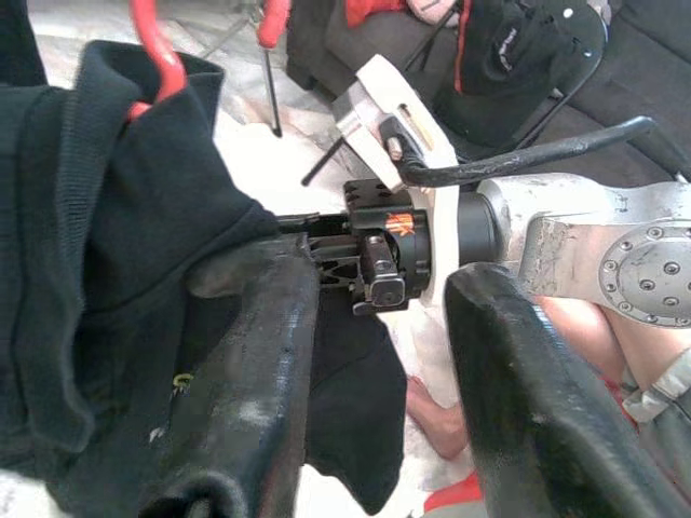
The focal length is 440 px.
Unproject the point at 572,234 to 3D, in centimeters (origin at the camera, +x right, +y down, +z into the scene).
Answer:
(9.9, -1.2, 19.7)

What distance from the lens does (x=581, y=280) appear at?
206 mm

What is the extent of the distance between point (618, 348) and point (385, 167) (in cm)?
68.9

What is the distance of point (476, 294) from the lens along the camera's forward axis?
8.5 centimetres

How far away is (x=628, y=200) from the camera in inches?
7.86

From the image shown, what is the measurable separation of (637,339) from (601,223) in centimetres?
57.3

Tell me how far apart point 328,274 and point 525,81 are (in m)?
0.886

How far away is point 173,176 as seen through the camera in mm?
135

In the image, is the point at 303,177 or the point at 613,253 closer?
the point at 613,253

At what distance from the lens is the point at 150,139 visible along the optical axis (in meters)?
0.128

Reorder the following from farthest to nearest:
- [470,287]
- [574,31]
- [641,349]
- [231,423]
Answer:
[574,31] → [641,349] → [470,287] → [231,423]

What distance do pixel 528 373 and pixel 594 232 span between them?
158 millimetres

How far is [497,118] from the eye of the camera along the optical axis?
954mm

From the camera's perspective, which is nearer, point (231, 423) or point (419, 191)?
point (231, 423)

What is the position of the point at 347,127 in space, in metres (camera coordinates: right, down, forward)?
(-0.002, -0.052, 0.170)

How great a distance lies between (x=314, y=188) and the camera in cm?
120.2

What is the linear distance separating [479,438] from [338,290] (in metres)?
0.125

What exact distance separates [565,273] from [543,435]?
0.167 m

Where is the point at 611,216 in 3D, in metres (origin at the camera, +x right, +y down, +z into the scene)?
(0.115, -0.020, 0.195)

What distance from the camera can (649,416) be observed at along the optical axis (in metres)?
0.625

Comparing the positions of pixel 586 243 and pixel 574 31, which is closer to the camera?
pixel 586 243

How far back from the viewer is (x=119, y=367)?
0.161 metres

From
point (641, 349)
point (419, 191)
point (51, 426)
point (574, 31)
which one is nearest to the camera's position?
point (51, 426)
